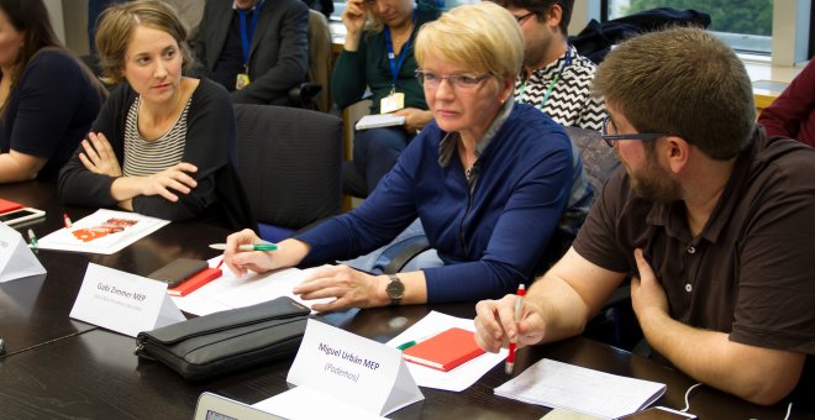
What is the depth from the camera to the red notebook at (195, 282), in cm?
221.5
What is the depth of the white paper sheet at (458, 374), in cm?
176.6
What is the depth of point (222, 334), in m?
1.792
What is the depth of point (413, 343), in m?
1.842
